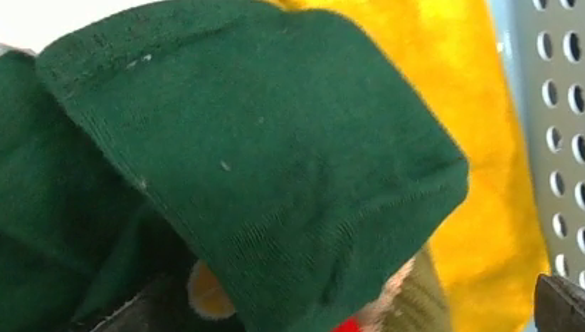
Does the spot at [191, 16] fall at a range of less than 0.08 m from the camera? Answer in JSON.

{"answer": false}

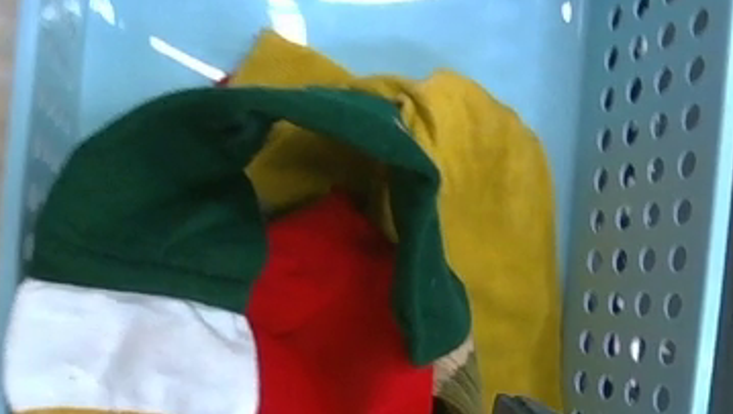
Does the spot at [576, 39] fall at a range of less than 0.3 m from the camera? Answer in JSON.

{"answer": false}

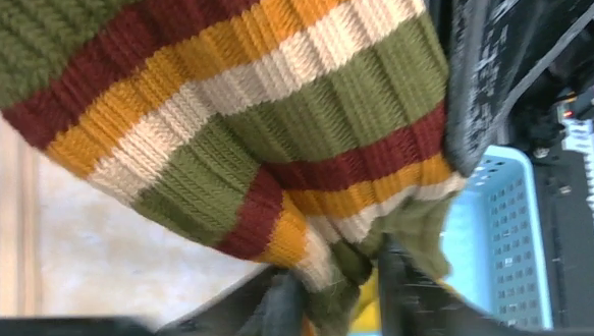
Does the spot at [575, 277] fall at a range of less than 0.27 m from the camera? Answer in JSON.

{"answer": false}

